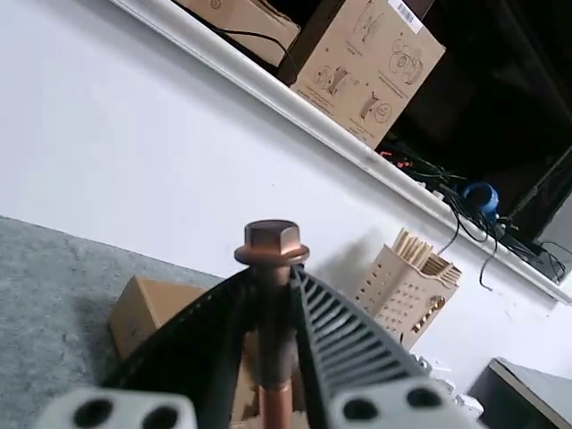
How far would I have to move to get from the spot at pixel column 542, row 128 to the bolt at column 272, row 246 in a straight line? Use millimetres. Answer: About 1212mm.
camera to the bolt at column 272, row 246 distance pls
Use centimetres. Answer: About 11.2cm.
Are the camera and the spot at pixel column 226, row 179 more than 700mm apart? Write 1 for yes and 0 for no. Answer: 0
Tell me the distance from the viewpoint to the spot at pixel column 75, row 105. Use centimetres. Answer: About 39.5cm.
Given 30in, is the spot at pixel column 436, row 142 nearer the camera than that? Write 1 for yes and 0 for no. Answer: 0
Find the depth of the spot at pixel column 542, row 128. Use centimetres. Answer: About 107.8cm.
